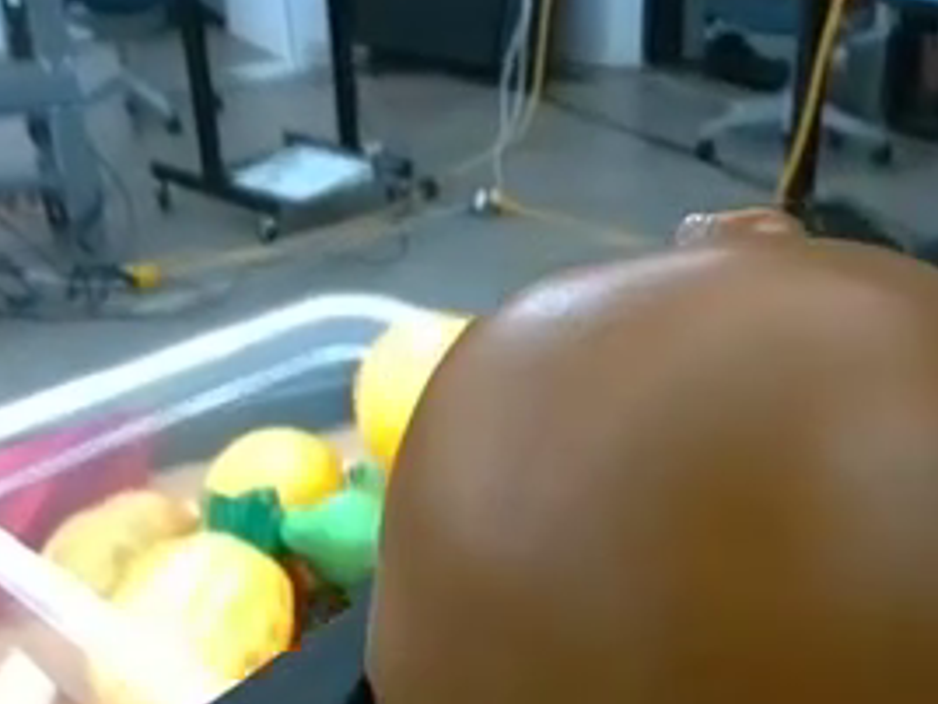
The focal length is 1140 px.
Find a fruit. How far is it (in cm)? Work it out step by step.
Location: (400, 359)
Opposite edges: (361, 440), (428, 316)
Apparent size = √((428 − 361)² + (440 − 316)²) = 141 px
Physical size ≈ 4.3 cm
Depth = focal length × physical size / apparent size = 1140 × 4.3 / 141 = 34.8 cm
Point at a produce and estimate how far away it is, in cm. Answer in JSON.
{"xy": [138, 516], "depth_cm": 31.8}
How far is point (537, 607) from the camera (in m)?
0.065
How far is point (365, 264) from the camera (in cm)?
310.3
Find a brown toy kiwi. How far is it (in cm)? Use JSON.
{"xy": [719, 646], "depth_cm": 6.2}
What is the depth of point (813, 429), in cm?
6.2
